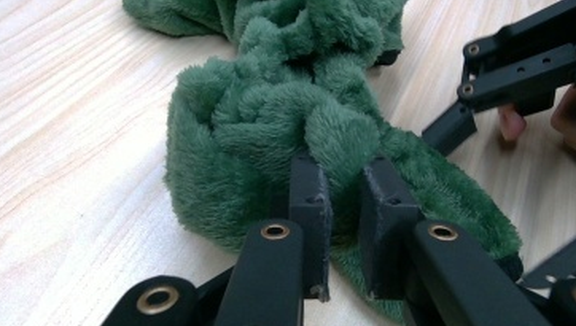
Out of the spot at pixel (15, 2) and the spot at pixel (86, 163), the one further from the camera is the spot at pixel (15, 2).
Out of the spot at pixel (159, 250) and the spot at pixel (174, 69), the one further from the camera is the spot at pixel (174, 69).
The spot at pixel (231, 48) and the spot at pixel (441, 62) sit about 0.151 meters from each other.
Going straight from the spot at pixel (86, 163) to the spot at pixel (174, 69) covers 0.074 meters.
